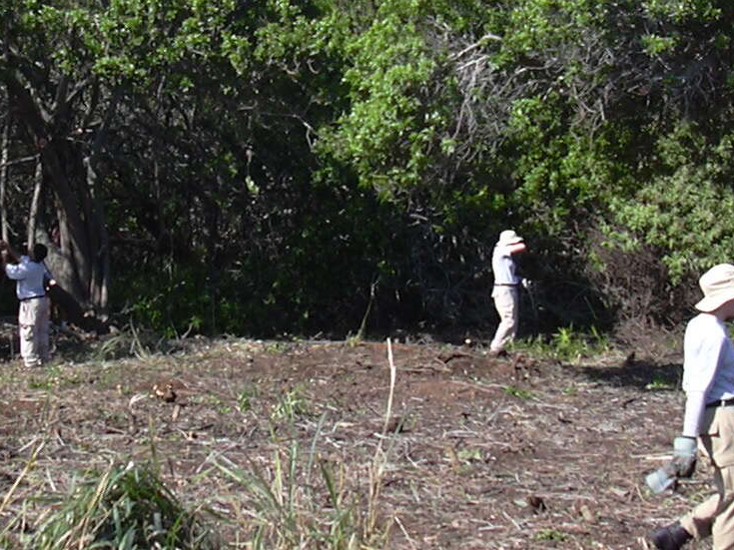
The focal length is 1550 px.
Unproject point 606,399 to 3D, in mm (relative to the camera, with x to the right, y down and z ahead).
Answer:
(1997, 1048, 13299)

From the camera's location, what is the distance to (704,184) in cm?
1735

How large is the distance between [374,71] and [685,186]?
551 cm

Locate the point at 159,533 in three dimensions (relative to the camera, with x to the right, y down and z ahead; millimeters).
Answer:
(-835, 1043, 6197)

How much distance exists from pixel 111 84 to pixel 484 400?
572 cm

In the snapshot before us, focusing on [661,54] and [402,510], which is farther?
[661,54]

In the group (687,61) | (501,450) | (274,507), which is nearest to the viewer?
(274,507)

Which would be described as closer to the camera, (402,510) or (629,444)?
(402,510)

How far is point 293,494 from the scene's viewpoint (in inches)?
239

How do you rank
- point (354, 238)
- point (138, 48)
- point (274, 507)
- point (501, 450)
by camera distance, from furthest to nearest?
point (354, 238)
point (138, 48)
point (501, 450)
point (274, 507)

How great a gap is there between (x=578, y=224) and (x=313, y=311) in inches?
131

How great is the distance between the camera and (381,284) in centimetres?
1892

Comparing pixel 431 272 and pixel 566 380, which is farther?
pixel 431 272

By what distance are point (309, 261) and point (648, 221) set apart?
3853mm

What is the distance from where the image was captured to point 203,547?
6313 mm

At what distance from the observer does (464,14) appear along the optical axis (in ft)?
43.5

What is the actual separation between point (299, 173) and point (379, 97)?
15.6 feet

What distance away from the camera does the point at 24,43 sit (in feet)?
51.2

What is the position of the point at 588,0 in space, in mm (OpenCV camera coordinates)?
(1665, -2079, 11975)

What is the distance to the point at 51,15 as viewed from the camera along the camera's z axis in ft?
49.8

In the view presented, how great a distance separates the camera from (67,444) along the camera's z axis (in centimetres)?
1004

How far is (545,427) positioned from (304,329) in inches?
289

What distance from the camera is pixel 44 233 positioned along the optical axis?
1784 centimetres
